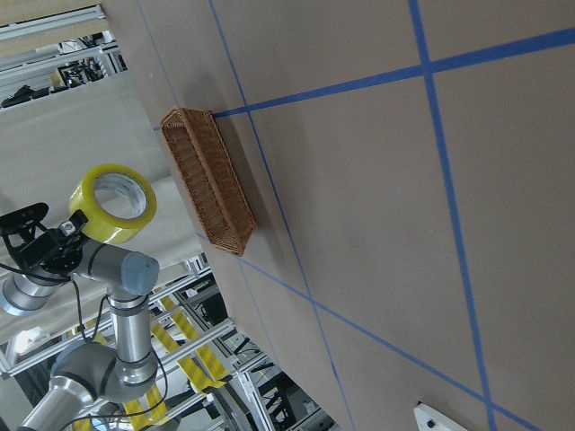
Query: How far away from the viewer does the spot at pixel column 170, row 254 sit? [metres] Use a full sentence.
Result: The camera is separated from the spot at pixel column 170, row 254 by 2.033 m.
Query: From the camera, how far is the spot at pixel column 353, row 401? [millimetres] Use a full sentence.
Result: The spot at pixel column 353, row 401 sits 871 mm from the camera.
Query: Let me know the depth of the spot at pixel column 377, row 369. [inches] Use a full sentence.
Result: The z-distance from the camera to the spot at pixel column 377, row 369 is 27.8 in.
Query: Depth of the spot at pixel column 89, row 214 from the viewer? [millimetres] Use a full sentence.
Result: From the viewpoint of this photo, the spot at pixel column 89, row 214 is 626 mm away.
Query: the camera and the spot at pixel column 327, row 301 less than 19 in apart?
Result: no
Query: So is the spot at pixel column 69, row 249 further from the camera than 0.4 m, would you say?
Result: yes
